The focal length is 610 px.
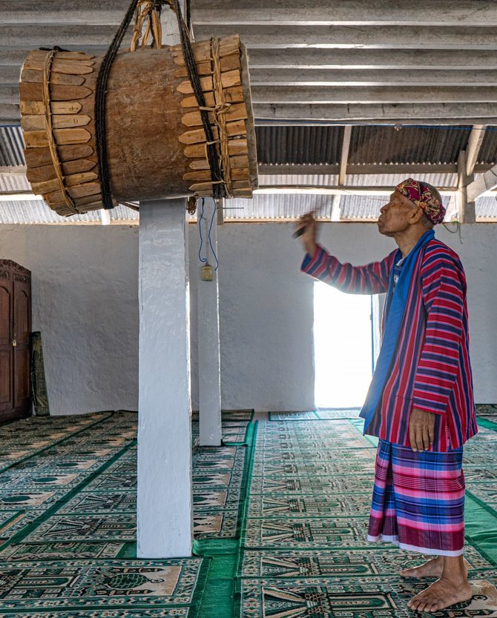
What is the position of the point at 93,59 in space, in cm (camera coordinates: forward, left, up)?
(221, 56, 90)

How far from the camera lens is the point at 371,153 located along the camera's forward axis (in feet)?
28.4

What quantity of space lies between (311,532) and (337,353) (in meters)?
11.1

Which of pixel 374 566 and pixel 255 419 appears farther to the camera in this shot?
pixel 255 419

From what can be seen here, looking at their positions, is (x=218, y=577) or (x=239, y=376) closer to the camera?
(x=218, y=577)

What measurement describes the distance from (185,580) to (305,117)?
16.6 ft

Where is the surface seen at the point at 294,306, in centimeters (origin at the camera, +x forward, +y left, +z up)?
(844, -64, 4)

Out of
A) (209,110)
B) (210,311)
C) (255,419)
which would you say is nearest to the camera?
(209,110)

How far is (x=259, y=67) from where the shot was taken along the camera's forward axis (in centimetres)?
533

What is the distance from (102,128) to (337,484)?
286 centimetres

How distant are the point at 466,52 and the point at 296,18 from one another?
66.1 inches

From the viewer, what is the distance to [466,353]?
7.34ft

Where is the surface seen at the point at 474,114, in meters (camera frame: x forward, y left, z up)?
(6.25, -2.31, 2.00)

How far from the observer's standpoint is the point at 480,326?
27.9 ft

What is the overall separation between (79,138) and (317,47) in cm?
359

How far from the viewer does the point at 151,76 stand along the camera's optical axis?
2.15m

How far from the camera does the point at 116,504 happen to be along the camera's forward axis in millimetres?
3650

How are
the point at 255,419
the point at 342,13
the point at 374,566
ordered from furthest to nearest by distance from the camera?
1. the point at 255,419
2. the point at 342,13
3. the point at 374,566

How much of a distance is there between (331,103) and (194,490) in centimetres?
410

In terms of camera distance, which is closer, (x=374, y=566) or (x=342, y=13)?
(x=374, y=566)

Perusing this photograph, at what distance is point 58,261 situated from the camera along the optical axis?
847 cm

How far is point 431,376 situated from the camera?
2.10 meters

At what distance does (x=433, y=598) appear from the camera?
2.12m
